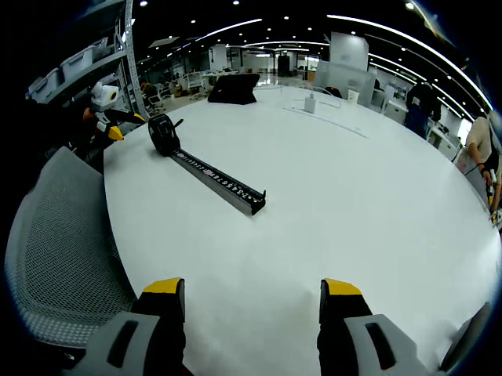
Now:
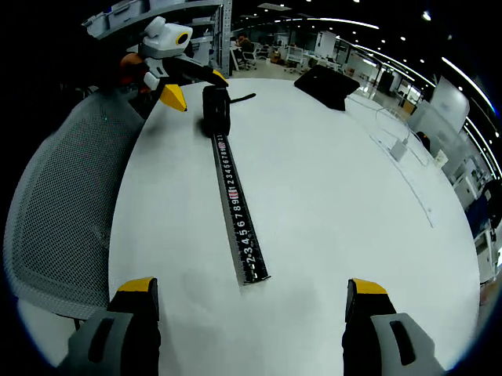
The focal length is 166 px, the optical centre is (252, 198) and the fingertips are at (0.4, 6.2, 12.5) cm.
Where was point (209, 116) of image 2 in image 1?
[158, 142]
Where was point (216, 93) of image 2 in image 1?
[160, 120]
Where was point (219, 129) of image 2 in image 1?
[172, 148]
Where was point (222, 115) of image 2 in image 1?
[170, 135]
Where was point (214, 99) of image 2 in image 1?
[159, 124]
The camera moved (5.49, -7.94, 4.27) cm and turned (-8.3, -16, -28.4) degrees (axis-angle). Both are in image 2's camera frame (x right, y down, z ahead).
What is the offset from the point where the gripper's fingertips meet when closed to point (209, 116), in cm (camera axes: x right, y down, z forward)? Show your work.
Match in image 1: (158, 142)
Lens distortion: too large to triangulate
Depth by eye ≈ 26.0 cm
Right of the camera ≈ -7.7 cm
Down from the camera ≈ -14.5 cm
From the fingertips = (right, down, depth) - fingertips = (-7.7, -14.5, 26.0) - (0.4, 6.2, 12.5) = (-8.1, -20.7, 13.5) cm
Would closing now pinch that exact spot? no
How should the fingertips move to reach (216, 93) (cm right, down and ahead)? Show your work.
Match in image 1: (160, 120)
Lens distortion: too large to triangulate
Depth by eye ≈ 23.4 cm
Right of the camera ≈ -6.1 cm
Down from the camera ≈ -17.7 cm
From the fingertips = (right, down, depth) - fingertips = (-6.1, -17.7, 23.4) - (0.4, 6.2, 12.5) = (-6.5, -23.9, 10.9) cm
Would closing now pinch that exact spot? no
